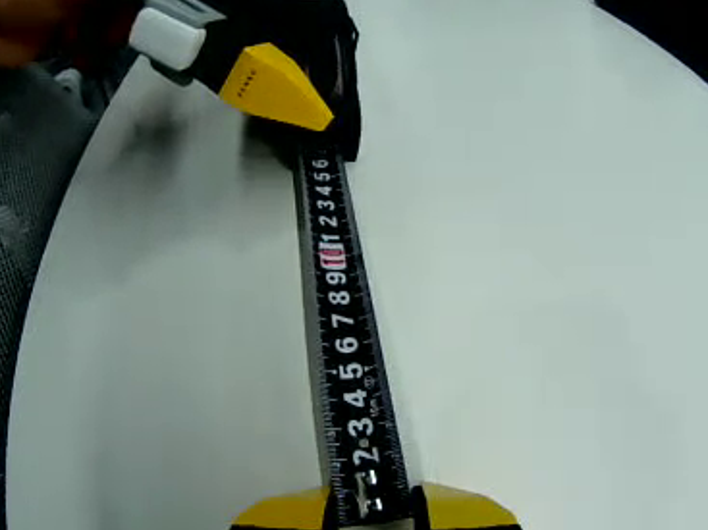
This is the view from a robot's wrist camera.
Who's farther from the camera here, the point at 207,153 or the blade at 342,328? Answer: The point at 207,153.
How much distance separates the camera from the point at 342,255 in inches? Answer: Roughly 6.3 inches.
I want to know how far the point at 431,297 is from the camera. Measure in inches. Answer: Roughly 6.4 inches.
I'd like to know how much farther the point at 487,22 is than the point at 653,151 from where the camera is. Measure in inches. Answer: Roughly 4.5 inches.
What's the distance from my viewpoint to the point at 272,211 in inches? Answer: Roughly 7.7 inches.
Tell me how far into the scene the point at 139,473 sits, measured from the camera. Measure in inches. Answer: Roughly 4.9 inches.
